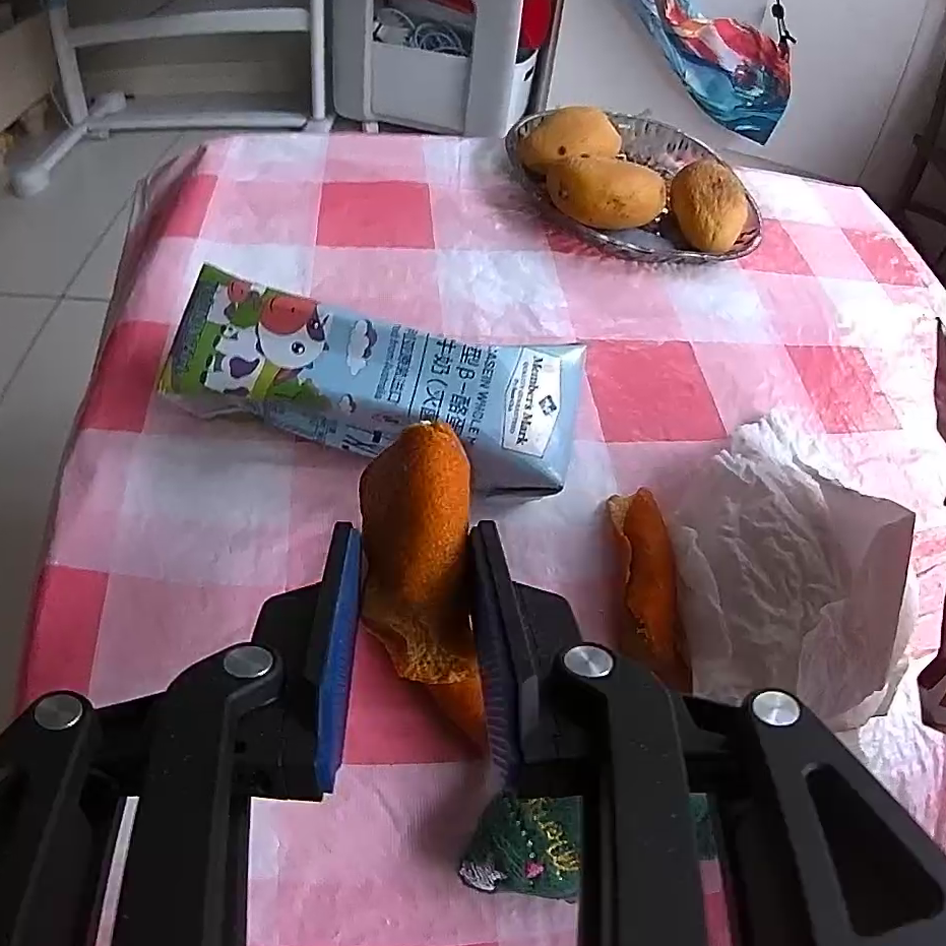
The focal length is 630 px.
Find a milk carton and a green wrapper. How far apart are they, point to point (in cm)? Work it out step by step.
Milk carton: at (381, 385), depth ≈ 16.9 cm
Green wrapper: at (528, 847), depth ≈ 11.5 cm
Gap in the image plane ≈ 11.4 cm
Depth gap = 16.9 - 11.5 = 5.4 cm
Distance = √(gap in the image plane² + depth gap²) = √(11.4² + 5.4²) = 12.6 cm
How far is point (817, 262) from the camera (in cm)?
31.3
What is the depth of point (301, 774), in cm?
6.3
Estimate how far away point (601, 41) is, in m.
1.002
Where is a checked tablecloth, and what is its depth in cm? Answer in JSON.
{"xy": [249, 497], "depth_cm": 19.9}
